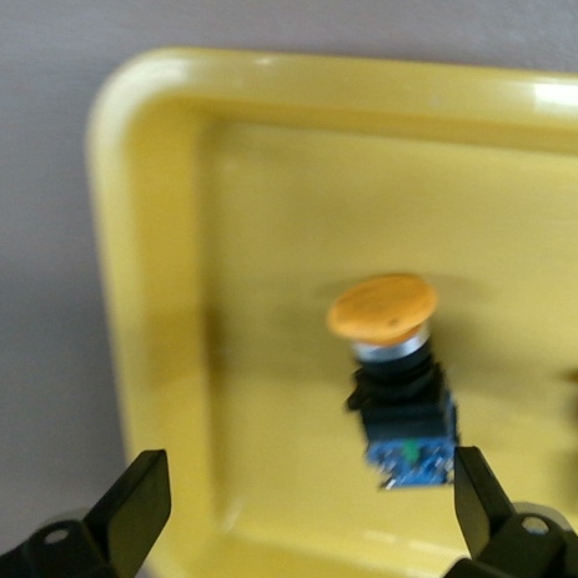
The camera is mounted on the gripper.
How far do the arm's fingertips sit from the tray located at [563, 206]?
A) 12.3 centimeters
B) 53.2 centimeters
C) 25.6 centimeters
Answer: A
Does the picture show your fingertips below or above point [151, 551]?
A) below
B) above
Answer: B
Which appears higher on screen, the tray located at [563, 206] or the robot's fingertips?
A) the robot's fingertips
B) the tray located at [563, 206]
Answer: B
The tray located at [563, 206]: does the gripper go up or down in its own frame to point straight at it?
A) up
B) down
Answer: A
